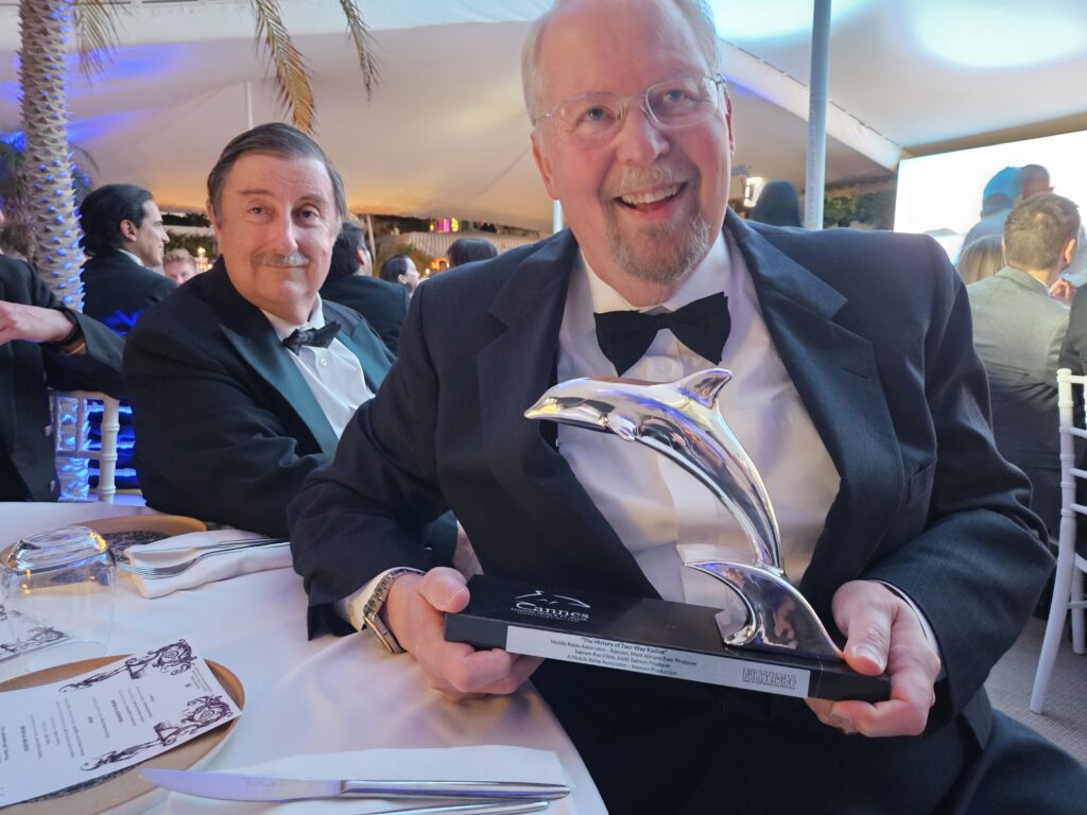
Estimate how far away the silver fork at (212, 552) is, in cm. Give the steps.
Opposite edges: (118, 564), (288, 553)
Physical size across the line of sight ≈ 25.9 cm
Size in the image = √((288 - 118)² + (564 - 553)²) = 170 px
Focal length ≈ 730 px
Distance = focal length · physical size / size in the image = 730 · 25.9 / 170 = 111.2 cm
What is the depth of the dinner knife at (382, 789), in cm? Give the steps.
Opposite edges: (155, 784), (564, 797)
Physical size across the line of sight ≈ 34.8 cm
Size in the image = √((564 - 155)² + (797 - 784)²) = 409 px
Distance = focal length · physical size / size in the image = 730 · 34.8 / 409 = 62.1 cm
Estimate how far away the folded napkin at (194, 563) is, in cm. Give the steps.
Opposite edges: (123, 577), (284, 541)
Physical size across the line of sight ≈ 25.7 cm
Size in the image = √((284 - 123)² + (577 - 541)²) = 165 px
Distance = focal length · physical size / size in the image = 730 · 25.7 / 165 = 113.7 cm
